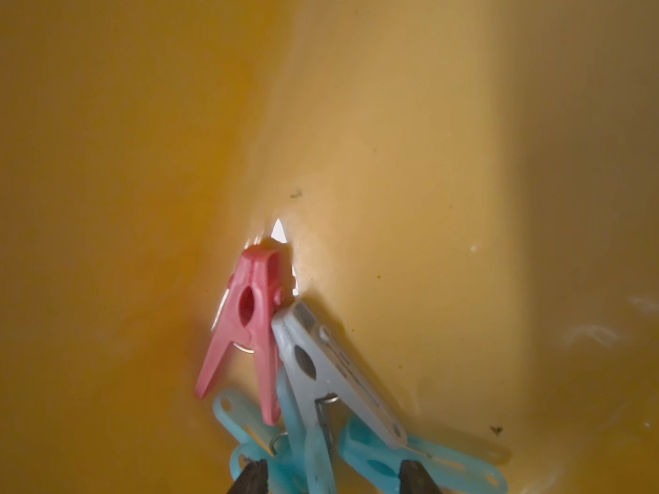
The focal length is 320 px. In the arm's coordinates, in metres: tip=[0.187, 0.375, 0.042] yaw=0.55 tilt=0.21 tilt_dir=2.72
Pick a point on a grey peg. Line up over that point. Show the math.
Grey peg: at (319, 367)
Spot straight below the gripper: (338, 445)
Offset right in the picture ≈ -0.007 m
Offset up in the picture ≈ 0.028 m
Picture right, in the arm's axes = (cos(yaw), sin(yaw)) = (cos(0.55), sin(0.55)) = (0.853, 0.523)
Picture up, in the arm's axes = (-sin(yaw), cos(yaw)) = (-0.523, 0.853)
Move = offset right × picture right + offset up × picture up = -0.007 × (0.853, 0.523) + 0.028 × (-0.523, 0.853) = (-0.021, 0.020) m
Goal = tip + move = (0.187, 0.375) + (-0.021, 0.020) = (0.166, 0.395) m
Length of the move = √((-0.021)² + 0.020²) = 0.029 m
Lined up before the move (within 0.02 m)? 0.029 ≥ 0.02, so no
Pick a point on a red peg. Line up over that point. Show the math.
Red peg: at (248, 313)
Spot straight below the gripper: (338, 445)
Offset right in the picture ≈ -0.030 m
Offset up in the picture ≈ 0.041 m
Picture right, in the arm's axes = (cos(yaw), sin(yaw)) = (cos(0.55), sin(0.55)) = (0.853, 0.523)
Picture up, in the arm's axes = (-sin(yaw), cos(yaw)) = (-0.523, 0.853)
Move = offset right × picture right + offset up × picture up = -0.030 × (0.853, 0.523) + 0.041 × (-0.523, 0.853) = (-0.047, 0.019) m
Goal = tip + move = (0.187, 0.375) + (-0.047, 0.019) = (0.140, 0.394) m
Length of the move = √((-0.047)² + 0.019²) = 0.051 m
Lined up before the move (within 0.02 m)? 0.051 ≥ 0.02, so no
